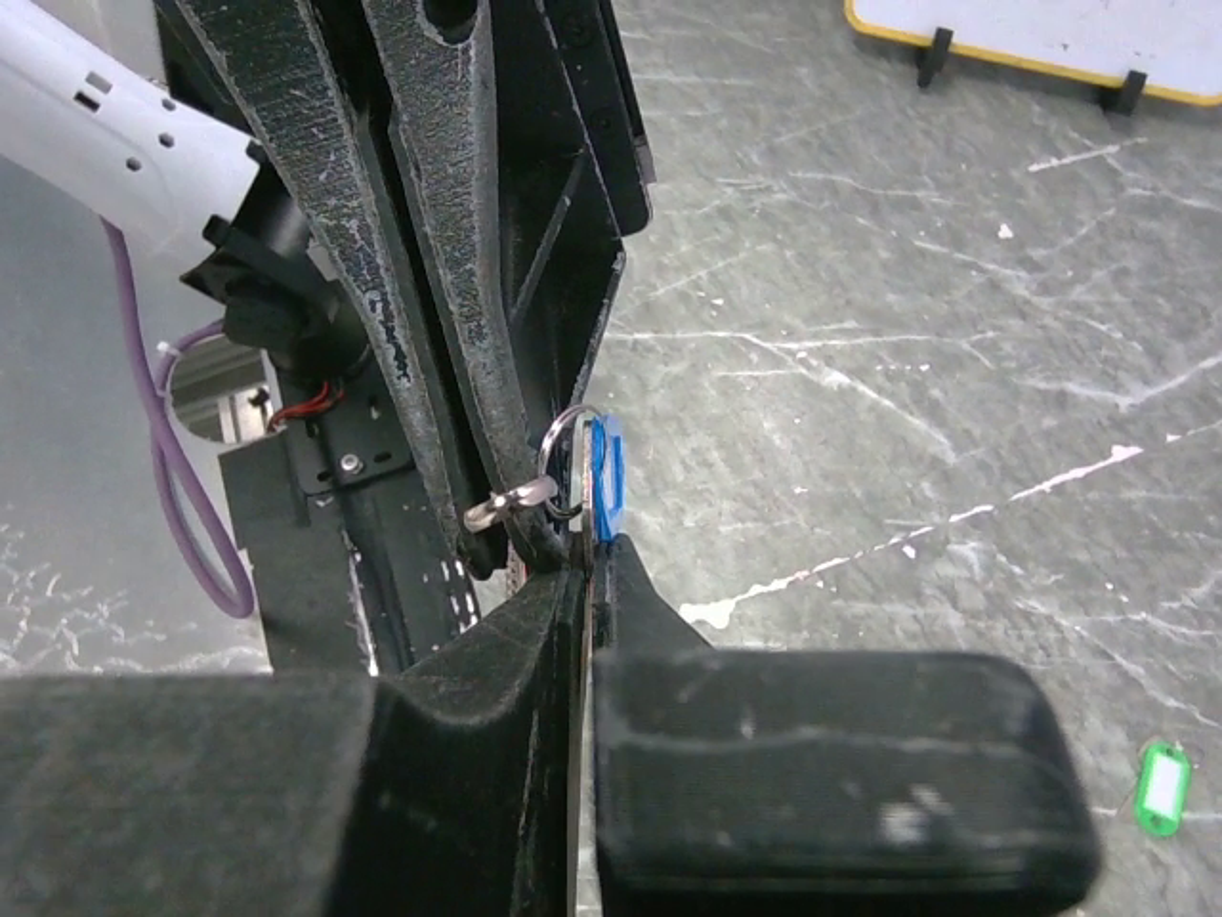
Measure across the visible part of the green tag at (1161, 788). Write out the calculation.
True span ≈ 5.1 cm
Endpoints: (1153, 836), (1170, 742)
Apparent span = √((1170 - 1153)² + (836 - 742)²) = 96 px
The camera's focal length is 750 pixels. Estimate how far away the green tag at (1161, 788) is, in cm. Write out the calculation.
Depth = focal length · true span / apparent span = 750 · 5.1 / 96 = 39.8 cm
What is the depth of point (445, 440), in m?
0.113
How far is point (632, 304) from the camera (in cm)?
51.5
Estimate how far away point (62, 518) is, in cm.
45.0
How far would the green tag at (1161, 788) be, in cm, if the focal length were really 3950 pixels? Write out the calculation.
Depth = focal length · true span / apparent span = 3950 · 5.1 / 96 = 209.8 cm
